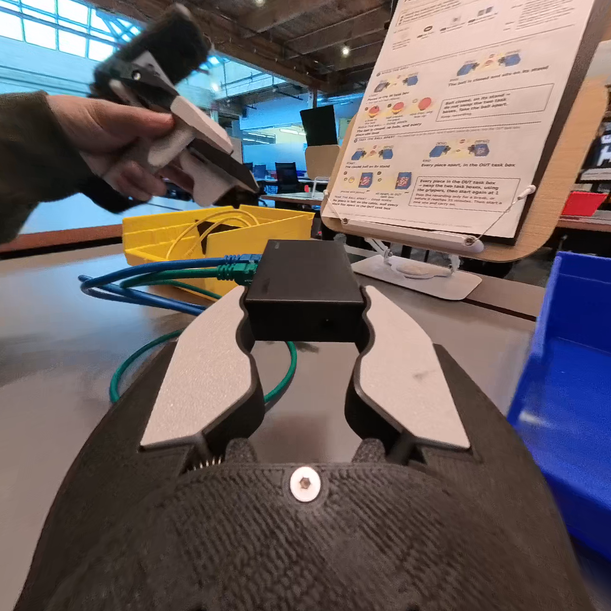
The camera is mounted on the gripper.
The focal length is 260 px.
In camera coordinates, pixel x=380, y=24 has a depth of 455.8cm.
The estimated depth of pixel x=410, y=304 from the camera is 40.2cm.
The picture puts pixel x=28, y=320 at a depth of 32.8cm.
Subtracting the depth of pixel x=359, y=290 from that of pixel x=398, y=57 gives 32.4cm.
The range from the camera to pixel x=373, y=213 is 41.8cm.
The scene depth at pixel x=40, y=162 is 22.4cm.
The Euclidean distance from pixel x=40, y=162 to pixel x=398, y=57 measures 54.8cm.
